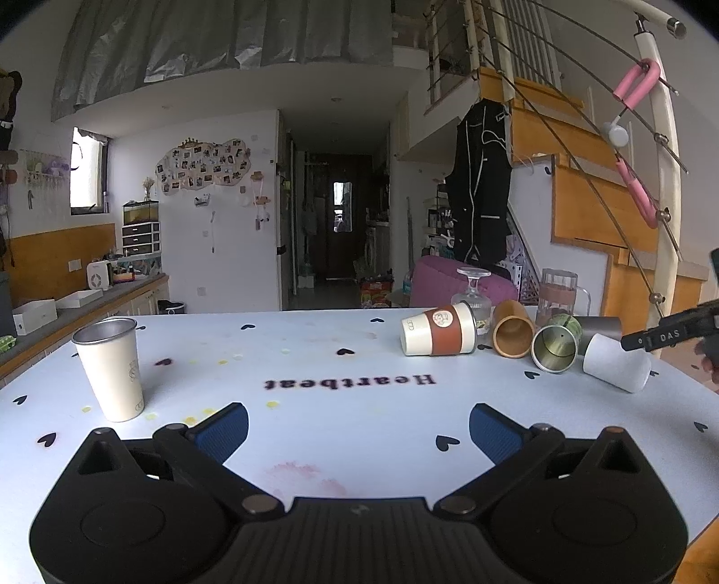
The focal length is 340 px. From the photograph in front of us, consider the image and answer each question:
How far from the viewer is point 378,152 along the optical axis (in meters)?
3.745

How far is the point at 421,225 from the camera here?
256.3 cm

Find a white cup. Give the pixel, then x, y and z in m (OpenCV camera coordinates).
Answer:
(616,363), at (0.349, 0.048, 0.355)

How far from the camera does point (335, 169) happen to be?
4.241m

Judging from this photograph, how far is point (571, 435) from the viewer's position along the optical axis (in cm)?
28.5

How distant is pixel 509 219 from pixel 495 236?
0.263ft

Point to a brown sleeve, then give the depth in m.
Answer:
(438, 336), 0.457 m

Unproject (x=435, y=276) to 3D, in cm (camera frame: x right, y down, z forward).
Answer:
(31.5, -21.5, 135.2)

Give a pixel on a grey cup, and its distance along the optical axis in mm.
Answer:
[600,326], 442 mm

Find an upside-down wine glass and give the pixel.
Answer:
[472, 292]

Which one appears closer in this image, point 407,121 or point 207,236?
point 407,121

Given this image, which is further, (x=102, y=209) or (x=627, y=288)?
(x=102, y=209)

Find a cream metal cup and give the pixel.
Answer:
(112, 368)

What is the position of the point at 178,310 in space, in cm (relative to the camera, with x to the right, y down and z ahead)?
(-157.1, -15.3, 263.4)

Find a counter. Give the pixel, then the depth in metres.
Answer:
[77, 315], 1.375 metres

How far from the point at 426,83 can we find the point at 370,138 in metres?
1.950

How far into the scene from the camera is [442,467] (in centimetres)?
26.2

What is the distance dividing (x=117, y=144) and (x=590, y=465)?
11.801 feet

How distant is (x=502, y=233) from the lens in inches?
41.50

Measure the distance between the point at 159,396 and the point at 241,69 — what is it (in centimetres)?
202.4

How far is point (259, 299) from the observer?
2857 millimetres

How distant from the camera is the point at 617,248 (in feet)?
1.804

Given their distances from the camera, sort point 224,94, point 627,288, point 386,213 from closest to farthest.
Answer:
point 627,288, point 224,94, point 386,213
